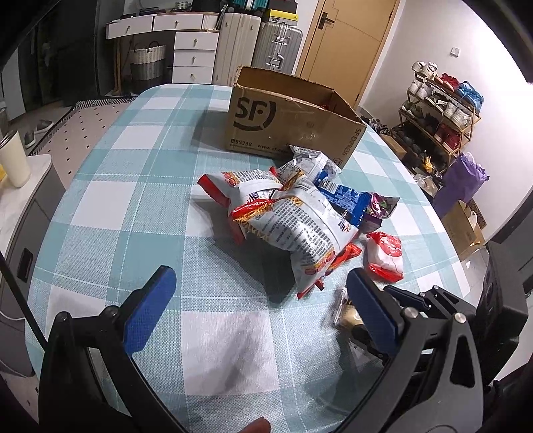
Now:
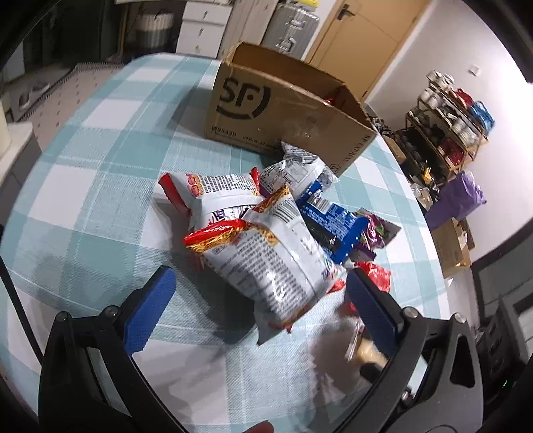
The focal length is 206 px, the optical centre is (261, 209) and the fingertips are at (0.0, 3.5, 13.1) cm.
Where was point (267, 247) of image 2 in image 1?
[295, 207]
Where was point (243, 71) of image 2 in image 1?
[252, 91]
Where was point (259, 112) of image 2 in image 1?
[268, 123]
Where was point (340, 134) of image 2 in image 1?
[336, 132]
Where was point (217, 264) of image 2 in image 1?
[259, 227]
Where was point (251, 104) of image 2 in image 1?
[261, 117]
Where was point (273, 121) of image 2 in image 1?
[280, 129]
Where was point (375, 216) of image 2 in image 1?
[377, 195]
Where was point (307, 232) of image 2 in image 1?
[322, 195]
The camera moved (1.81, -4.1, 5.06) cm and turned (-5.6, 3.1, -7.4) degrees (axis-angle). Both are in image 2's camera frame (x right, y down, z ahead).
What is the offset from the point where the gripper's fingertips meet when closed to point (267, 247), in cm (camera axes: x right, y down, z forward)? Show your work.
Match in image 1: (295, 207)
Lens distortion: small
With the camera's turn undone = (295, 207) rotated by (5.6, -3.1, 7.4) degrees = (285, 191)
Parallax in y = 191 − 247 = -56 px
Pixels from centre = 191 − 209 = -18 px
Depth = (focal length × move down − pixels from centre × move ahead) / parallax = (206 × (-4.1) − (-18) × 5.06) / (-56) = (-844.6 − (-91.08)) / (-56) = -753.52 / (-56) = 13.5 cm
Right of the camera = (x − centre x) × depth / focal length = (267 − 261) × 13.5 / 206 = 0.4 cm
Down from the camera = (y − centre y) × depth / focal length = (247 − 209) × 13.5 / 206 = 2.5 cm
From the fingertips = (right, down, depth) − fingertips = (0.4, 2.5, 13.5) − (0.0, 3.5, 13.1) = (0.4, -1.0, 0.4) cm
Would the fingertips close on that exact spot? maybe
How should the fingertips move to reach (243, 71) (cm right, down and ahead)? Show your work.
Match in image 1: (252, 91)
Lens distortion: too large to triangulate
Estimated depth ≈ 20.3 cm
Right of the camera ≈ -2.2 cm
Down from the camera ≈ -16.3 cm
From the fingertips = (right, down, depth) − fingertips = (-2.2, -16.3, 20.3) − (0.0, 3.5, 13.1) = (-2.2, -19.8, 7.2) cm
Would the fingertips close on that exact spot? no
